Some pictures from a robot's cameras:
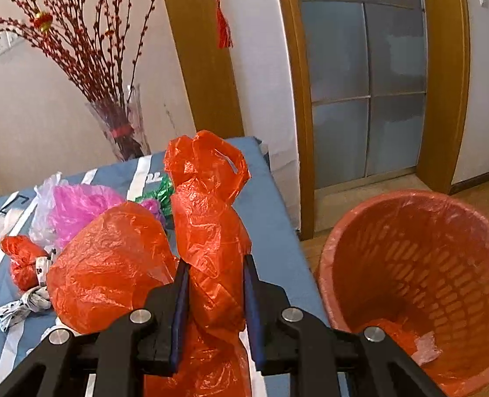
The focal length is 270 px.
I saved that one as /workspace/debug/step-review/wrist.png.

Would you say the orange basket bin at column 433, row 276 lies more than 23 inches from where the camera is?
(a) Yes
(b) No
b

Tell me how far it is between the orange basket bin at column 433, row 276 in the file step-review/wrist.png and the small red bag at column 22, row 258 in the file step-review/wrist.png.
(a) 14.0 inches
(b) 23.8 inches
b

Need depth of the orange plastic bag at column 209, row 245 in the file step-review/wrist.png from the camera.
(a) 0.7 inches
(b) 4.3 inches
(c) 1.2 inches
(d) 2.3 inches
b

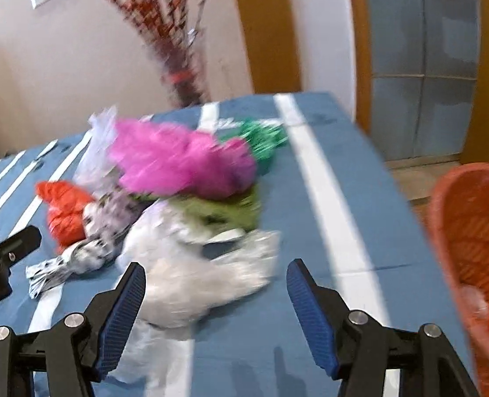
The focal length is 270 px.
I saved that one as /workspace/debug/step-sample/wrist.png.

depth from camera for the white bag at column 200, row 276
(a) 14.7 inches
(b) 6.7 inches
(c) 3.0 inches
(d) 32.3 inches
b

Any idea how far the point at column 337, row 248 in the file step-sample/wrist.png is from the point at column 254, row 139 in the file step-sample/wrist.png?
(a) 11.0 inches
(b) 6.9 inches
b

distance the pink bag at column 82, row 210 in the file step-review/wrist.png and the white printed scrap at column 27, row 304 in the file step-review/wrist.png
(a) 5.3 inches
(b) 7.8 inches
a

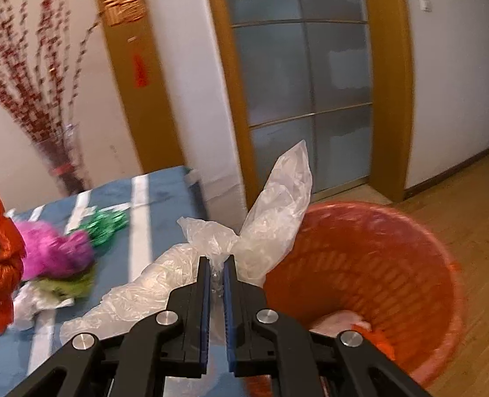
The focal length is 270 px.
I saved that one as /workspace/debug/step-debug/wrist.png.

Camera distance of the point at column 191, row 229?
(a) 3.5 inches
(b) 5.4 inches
b

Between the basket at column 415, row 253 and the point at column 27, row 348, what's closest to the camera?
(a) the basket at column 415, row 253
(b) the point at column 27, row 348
b

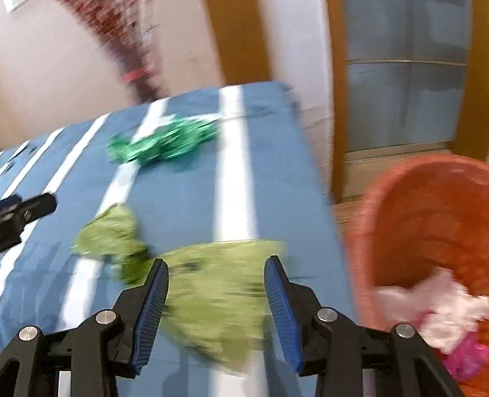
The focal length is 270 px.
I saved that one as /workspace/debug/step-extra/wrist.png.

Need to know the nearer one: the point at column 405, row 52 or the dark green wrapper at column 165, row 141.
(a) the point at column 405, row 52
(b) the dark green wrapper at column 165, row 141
b

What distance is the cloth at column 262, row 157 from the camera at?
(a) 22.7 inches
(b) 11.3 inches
b

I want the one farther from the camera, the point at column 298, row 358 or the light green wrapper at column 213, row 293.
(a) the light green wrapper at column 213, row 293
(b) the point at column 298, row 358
a

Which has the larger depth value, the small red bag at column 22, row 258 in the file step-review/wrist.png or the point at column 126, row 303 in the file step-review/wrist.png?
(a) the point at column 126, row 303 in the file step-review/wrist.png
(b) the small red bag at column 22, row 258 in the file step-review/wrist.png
b

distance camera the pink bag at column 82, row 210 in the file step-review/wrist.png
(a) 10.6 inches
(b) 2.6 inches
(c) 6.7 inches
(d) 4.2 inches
a

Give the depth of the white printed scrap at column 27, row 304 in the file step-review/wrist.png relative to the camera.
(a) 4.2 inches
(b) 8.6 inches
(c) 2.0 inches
b

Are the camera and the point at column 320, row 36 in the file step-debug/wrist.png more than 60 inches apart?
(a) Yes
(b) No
b

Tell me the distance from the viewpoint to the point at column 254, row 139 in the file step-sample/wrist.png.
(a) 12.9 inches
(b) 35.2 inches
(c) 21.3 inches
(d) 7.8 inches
a

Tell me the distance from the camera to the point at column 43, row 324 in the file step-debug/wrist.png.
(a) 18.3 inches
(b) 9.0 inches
b

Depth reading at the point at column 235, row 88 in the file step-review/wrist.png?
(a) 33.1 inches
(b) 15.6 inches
a

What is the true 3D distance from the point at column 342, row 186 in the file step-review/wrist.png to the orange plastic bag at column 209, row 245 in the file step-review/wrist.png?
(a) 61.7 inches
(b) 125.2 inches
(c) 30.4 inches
a

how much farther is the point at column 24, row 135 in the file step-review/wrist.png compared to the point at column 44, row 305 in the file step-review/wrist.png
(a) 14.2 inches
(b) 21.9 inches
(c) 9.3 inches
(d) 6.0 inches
b

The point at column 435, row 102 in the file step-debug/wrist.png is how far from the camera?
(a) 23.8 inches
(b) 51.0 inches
b

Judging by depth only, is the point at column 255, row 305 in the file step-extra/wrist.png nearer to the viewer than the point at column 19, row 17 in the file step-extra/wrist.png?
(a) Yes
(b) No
a

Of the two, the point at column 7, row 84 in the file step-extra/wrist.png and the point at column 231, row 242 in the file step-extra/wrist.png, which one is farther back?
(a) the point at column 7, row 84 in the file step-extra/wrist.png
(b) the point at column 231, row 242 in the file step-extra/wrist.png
a

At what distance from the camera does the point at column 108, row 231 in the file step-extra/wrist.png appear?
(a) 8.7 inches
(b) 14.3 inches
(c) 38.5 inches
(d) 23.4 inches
a

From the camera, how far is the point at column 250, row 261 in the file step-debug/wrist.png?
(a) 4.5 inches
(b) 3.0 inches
a

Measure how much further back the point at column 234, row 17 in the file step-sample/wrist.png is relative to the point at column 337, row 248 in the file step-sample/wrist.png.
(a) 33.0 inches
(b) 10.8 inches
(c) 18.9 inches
c

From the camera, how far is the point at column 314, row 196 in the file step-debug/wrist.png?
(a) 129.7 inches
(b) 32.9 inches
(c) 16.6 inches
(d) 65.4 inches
d

